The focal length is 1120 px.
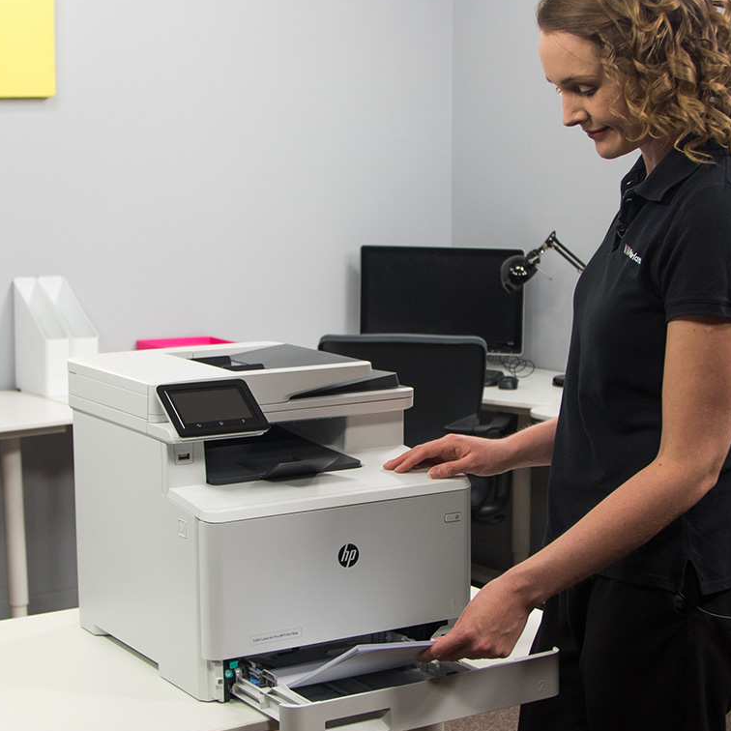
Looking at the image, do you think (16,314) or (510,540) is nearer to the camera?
(16,314)

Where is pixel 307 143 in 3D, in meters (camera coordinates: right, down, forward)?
(-0.22, -0.82, 4.15)

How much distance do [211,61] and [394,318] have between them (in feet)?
3.64

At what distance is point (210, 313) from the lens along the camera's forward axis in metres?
3.99

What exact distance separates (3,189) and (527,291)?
1.91 meters

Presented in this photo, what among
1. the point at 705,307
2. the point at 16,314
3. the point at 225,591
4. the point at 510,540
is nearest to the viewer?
the point at 705,307

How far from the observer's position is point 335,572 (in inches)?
58.8

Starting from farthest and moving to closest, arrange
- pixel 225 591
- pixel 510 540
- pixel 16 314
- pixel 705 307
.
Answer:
pixel 510 540, pixel 16 314, pixel 225 591, pixel 705 307

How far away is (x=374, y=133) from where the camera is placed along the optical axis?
14.2 ft

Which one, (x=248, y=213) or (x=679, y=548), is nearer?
(x=679, y=548)

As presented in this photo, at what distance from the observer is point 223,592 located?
4.64 ft

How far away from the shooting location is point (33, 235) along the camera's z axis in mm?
3627

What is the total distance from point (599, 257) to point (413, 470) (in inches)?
16.1

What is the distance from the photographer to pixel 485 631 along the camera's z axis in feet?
4.20

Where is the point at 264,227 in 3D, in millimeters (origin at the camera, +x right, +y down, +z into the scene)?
(-366, -500, 4084)

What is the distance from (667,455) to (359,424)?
1.90 feet

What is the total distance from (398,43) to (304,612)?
326 cm

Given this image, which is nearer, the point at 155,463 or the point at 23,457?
the point at 155,463

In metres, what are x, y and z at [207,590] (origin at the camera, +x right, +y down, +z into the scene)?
(-0.20, 0.28, 1.41)

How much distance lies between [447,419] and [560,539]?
6.27 ft

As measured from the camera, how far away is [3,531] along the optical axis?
3682 millimetres

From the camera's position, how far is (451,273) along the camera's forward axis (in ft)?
13.3

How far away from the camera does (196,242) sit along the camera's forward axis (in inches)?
155
